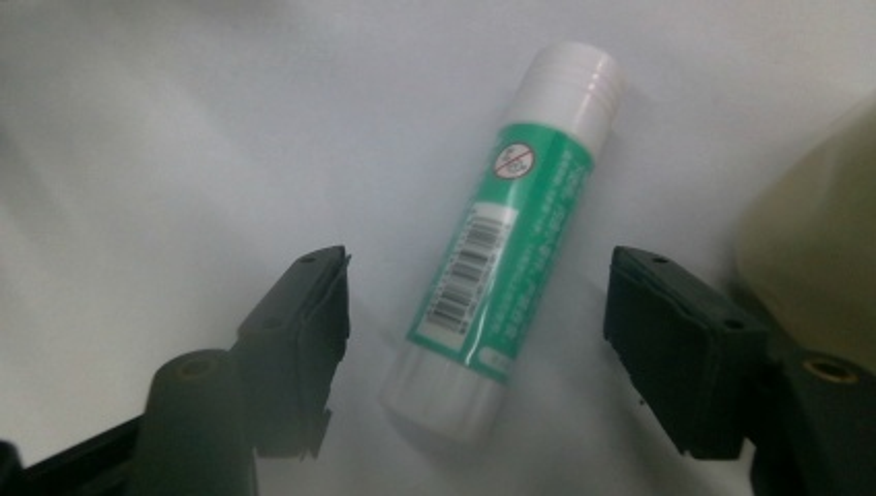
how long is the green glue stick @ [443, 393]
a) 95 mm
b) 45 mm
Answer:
a
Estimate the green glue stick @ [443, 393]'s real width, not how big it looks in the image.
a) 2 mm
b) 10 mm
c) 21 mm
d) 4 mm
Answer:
c
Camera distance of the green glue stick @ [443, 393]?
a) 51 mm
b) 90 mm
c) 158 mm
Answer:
b
